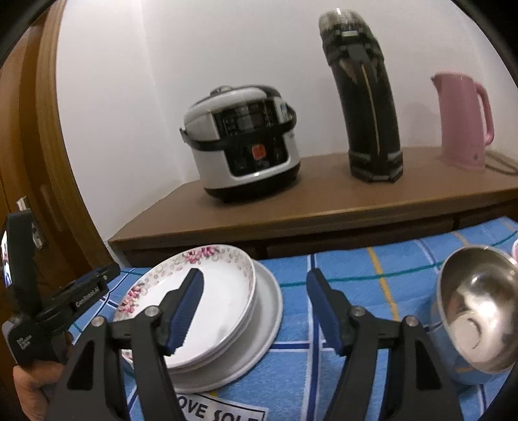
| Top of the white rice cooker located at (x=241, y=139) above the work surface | 233 millimetres. |
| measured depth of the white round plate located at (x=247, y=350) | 150 millimetres. |
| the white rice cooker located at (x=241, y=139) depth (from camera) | 294 millimetres. |
